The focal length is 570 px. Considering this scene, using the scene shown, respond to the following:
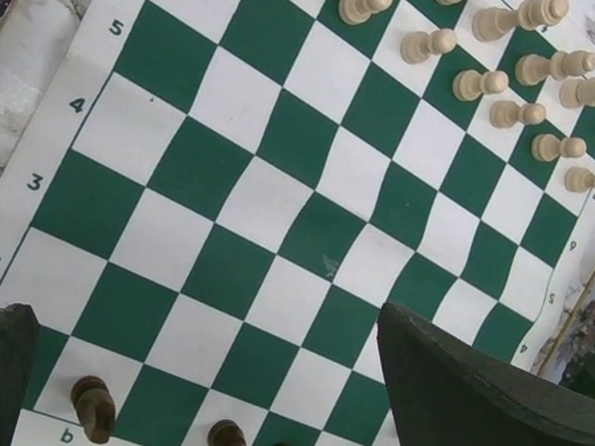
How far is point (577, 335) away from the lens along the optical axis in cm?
38.8

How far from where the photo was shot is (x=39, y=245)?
0.231m

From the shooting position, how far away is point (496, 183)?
0.350 m

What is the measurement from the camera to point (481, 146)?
0.341m

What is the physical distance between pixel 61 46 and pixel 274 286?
0.147 m

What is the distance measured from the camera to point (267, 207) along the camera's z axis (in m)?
0.280

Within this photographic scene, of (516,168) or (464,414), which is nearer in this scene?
(464,414)

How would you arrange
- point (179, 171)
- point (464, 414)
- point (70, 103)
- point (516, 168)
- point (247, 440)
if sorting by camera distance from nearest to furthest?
point (464, 414), point (70, 103), point (179, 171), point (247, 440), point (516, 168)

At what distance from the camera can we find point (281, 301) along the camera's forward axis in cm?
29.1

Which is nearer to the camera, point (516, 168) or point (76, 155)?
point (76, 155)

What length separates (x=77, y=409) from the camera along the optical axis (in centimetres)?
22.7

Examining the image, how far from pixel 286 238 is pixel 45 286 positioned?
0.116 m

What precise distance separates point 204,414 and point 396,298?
0.123m

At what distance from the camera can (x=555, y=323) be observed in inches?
15.26

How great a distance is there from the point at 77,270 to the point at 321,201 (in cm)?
12.4

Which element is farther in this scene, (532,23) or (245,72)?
(532,23)

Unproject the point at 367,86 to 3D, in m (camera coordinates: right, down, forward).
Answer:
(0.035, -0.069, 0.300)

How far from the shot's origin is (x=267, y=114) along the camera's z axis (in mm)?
274

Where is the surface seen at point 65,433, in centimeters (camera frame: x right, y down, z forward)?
(-10.5, 9.5, 24.6)

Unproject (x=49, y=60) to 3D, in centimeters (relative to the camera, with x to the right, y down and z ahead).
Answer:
(-10.2, -6.7, 22.6)

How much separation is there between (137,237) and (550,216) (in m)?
0.260

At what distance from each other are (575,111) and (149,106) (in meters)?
0.268

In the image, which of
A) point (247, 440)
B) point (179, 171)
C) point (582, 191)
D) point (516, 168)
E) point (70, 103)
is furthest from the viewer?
point (582, 191)
